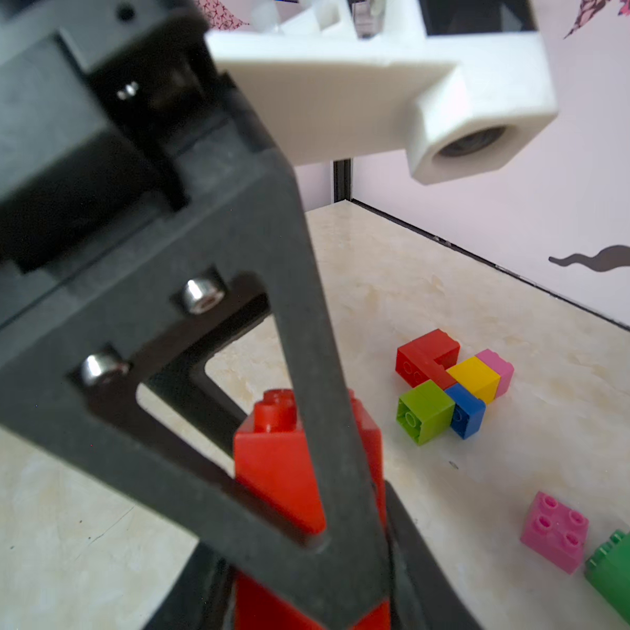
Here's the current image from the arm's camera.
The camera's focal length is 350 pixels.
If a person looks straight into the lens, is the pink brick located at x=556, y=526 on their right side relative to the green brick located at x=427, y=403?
No
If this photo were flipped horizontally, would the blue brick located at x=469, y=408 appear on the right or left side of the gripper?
Left
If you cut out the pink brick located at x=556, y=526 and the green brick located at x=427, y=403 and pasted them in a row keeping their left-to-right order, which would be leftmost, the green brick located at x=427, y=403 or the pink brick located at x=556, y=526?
The green brick
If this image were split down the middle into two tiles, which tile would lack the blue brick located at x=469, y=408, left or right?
Left
